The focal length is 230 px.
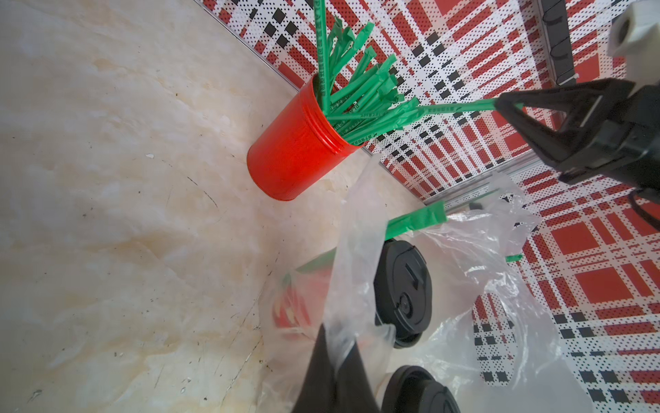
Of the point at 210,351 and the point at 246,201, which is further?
the point at 246,201

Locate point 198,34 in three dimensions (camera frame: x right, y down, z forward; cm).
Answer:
(-22.5, -26.4, 38.5)

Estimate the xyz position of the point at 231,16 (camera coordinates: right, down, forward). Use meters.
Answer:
(-0.208, -0.360, 0.474)

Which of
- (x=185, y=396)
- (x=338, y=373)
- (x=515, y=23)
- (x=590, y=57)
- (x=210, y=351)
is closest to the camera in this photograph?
(x=338, y=373)

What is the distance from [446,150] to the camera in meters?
0.745

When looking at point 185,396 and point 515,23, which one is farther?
point 515,23

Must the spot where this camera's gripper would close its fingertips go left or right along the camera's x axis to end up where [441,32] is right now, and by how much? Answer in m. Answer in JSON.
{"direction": "right", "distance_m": 0.228}

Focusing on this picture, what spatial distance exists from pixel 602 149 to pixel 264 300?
0.348m

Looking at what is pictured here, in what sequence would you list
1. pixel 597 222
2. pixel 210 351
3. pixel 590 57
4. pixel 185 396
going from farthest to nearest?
pixel 597 222
pixel 590 57
pixel 210 351
pixel 185 396

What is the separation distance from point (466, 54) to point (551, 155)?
423 millimetres

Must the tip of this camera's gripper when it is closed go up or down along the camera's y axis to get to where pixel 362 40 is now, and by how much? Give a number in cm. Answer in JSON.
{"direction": "up", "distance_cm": 20.5}

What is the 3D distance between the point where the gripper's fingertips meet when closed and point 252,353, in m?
0.213

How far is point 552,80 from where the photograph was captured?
1.763ft

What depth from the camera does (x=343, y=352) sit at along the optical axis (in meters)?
0.076

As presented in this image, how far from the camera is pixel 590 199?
614 millimetres

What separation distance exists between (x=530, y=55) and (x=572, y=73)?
0.093m

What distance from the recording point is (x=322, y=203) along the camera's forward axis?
0.446 meters

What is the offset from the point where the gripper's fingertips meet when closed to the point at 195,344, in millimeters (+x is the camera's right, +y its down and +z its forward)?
(-134, 77, 129)

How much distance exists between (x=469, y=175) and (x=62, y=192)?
0.953m

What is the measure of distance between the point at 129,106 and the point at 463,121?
731mm

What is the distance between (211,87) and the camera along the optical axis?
363 millimetres

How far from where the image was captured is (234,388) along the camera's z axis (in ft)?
0.766

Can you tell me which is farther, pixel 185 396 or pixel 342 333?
pixel 185 396

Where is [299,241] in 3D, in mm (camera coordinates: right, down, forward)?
(-54, 55, 368)

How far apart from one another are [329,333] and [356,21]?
0.562 m

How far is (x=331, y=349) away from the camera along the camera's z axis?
0.077 meters

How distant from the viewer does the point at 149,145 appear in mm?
264
